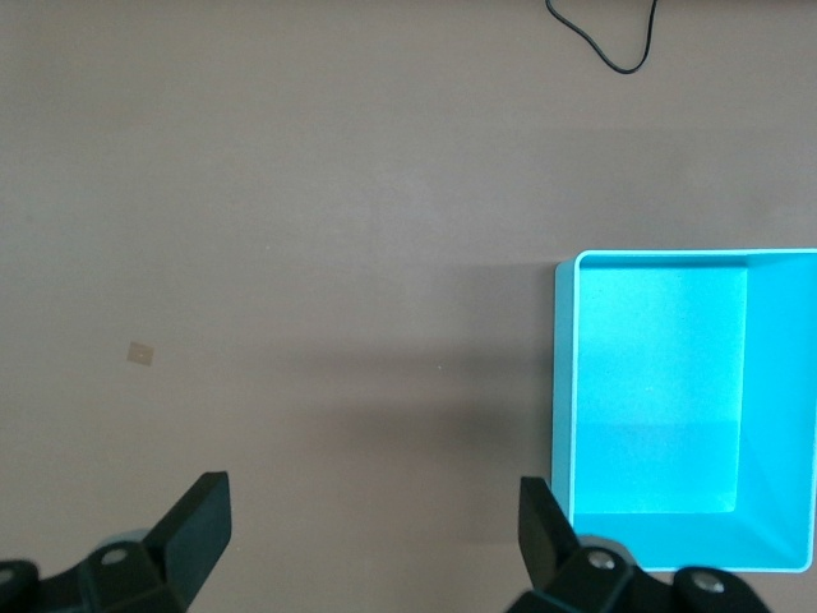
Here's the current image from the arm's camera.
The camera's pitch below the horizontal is 86°.
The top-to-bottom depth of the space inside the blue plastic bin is 0.094 meters.
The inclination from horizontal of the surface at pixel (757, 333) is 88°.
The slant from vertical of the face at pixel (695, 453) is 89°.
